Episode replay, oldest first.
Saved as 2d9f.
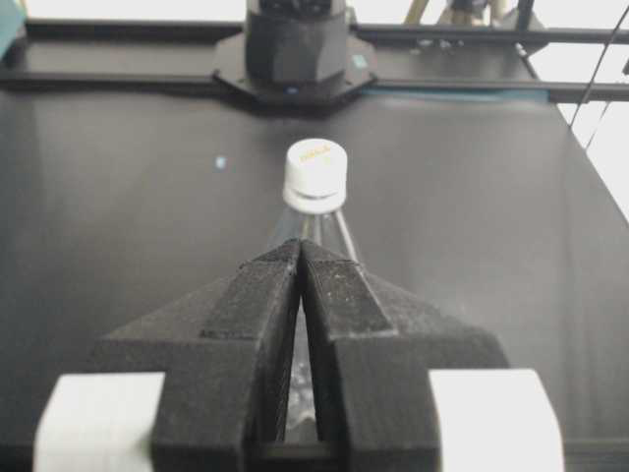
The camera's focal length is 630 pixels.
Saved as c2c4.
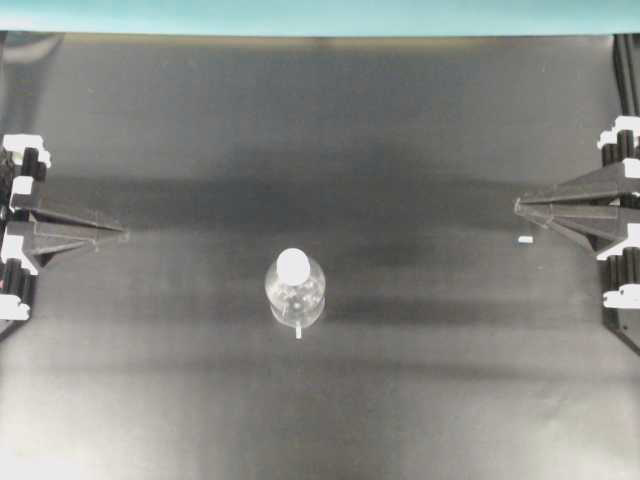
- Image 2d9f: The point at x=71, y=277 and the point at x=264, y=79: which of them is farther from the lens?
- The farther one is the point at x=264, y=79.
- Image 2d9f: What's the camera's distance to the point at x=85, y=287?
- Roughly 0.455 m from the viewpoint.
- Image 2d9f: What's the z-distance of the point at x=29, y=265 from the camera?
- Estimated at 0.473 m.
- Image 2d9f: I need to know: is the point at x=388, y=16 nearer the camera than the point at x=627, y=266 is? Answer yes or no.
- No
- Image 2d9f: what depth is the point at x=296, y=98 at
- I'd say 0.650 m.
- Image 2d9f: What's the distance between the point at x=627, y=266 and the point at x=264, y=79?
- Just about 0.394 m.
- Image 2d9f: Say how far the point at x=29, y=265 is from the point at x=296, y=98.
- I'd say 0.314 m.
